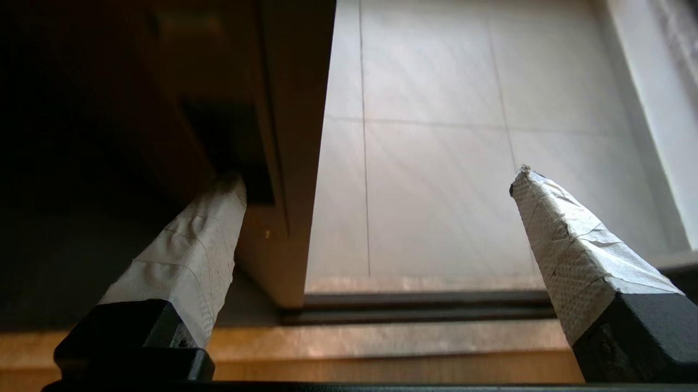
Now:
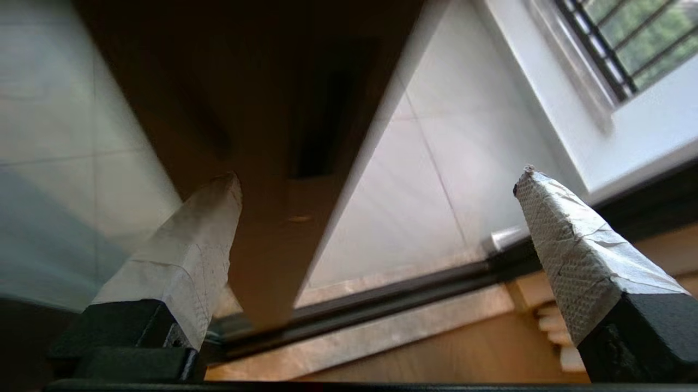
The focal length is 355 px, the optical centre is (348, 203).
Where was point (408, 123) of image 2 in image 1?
[498, 134]
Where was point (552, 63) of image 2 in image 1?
[678, 96]
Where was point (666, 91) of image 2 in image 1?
out of view
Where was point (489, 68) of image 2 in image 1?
[599, 90]
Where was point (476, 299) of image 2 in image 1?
[534, 328]
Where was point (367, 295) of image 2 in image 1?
[422, 297]
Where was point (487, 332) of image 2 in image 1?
[539, 364]
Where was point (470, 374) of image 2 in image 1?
out of view
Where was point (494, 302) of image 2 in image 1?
[553, 337]
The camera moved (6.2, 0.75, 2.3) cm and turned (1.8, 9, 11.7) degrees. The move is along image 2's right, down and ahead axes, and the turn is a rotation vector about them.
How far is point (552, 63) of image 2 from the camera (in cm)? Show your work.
Match in image 1: (678, 96)
Lens distortion: too large to triangulate
Depth: about 147.6 cm
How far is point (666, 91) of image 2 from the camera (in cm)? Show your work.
Match in image 1: out of view, so can't triangulate
Depth: about 111.8 cm
